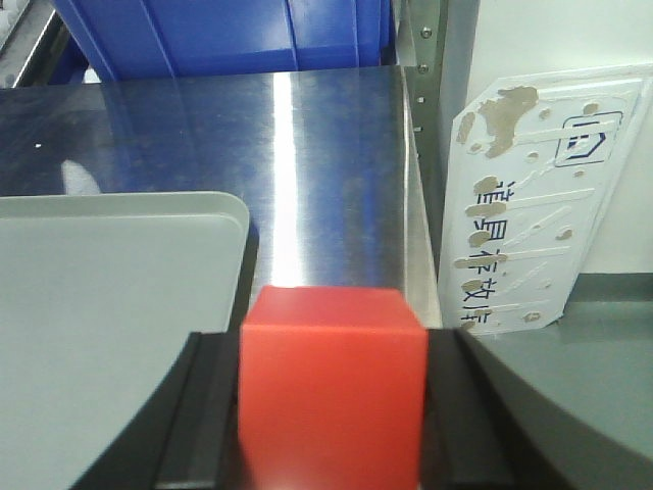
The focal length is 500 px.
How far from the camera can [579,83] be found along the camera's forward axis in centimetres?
76.1

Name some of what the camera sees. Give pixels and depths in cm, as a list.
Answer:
- bright red cube (333, 373): 8.6 cm

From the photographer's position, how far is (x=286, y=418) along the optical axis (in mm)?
86

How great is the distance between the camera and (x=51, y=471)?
10.75 inches

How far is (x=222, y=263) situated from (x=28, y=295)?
13.3 cm

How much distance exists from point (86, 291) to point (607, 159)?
2.704ft

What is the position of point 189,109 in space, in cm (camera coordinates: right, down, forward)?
(-13.5, -11.7, 49.8)

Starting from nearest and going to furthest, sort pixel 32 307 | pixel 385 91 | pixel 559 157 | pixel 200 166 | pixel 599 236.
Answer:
1. pixel 32 307
2. pixel 200 166
3. pixel 385 91
4. pixel 559 157
5. pixel 599 236

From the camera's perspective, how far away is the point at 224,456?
0.07m

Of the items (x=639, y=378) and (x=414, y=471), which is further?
(x=639, y=378)

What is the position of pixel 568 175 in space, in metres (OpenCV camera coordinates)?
(0.407, -0.092, 0.872)

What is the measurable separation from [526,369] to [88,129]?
3.304 feet

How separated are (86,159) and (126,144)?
3.6 cm

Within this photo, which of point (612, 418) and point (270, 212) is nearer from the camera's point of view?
point (270, 212)

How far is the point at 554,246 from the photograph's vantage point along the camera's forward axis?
39.12 inches

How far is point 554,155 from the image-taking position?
2.763 feet

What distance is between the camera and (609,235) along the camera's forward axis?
1.02 m

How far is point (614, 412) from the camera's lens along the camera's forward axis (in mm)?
1047
